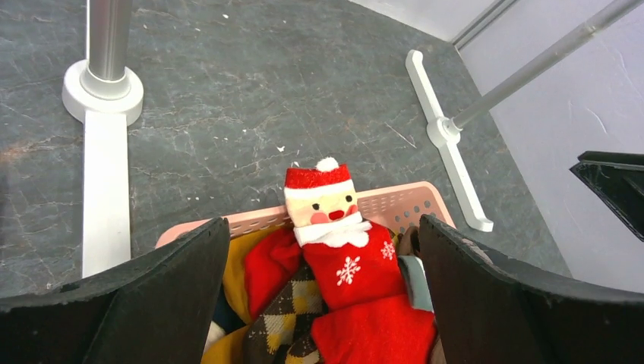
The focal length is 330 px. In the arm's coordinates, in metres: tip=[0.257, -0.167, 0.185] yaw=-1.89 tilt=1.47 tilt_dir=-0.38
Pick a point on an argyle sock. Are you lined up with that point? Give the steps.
Argyle sock: at (292, 312)
Going straight down, the gripper lands at: (235, 286)
Gap right in the image: about 0.042 m
Gap up in the image: about -0.016 m
Image right, in the arm's axes = (cos(yaw), sin(yaw)) = (cos(-1.89), sin(-1.89)) = (-0.314, -0.949)
Image up, in the arm's axes = (-sin(yaw), cos(yaw)) = (0.949, -0.314)
Move = gap right * image right + gap up * image up = 0.042 * (-0.314, -0.949) + (-0.016) * (0.949, -0.314) = (-0.028, -0.035) m
Target = tip + move = (0.257, -0.167) + (-0.028, -0.035) = (0.229, -0.202) m
Distance to move = sqrt((-0.028)^2 + (-0.035)^2) = 0.045 m
Lined up (within 0.02 m)? 0.045 >= 0.02, so no
